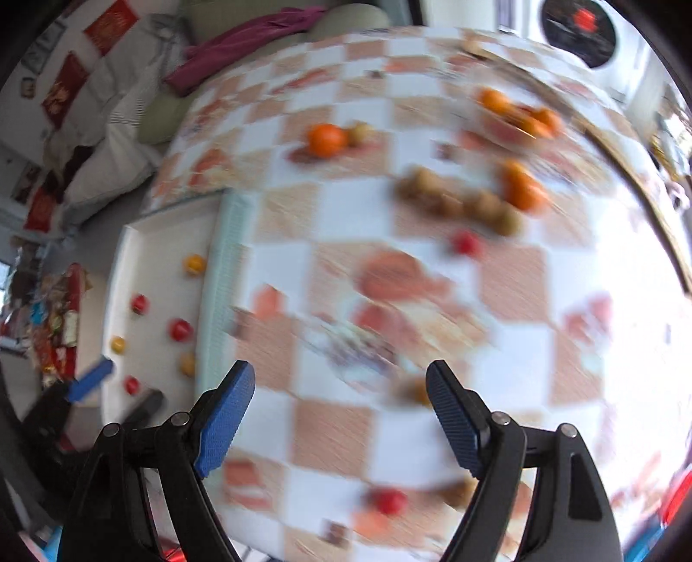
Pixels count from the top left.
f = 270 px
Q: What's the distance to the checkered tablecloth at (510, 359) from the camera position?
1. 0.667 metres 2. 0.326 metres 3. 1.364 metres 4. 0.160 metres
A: 4
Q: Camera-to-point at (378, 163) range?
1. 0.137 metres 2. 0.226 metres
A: 2
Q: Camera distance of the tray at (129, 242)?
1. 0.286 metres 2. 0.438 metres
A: 1
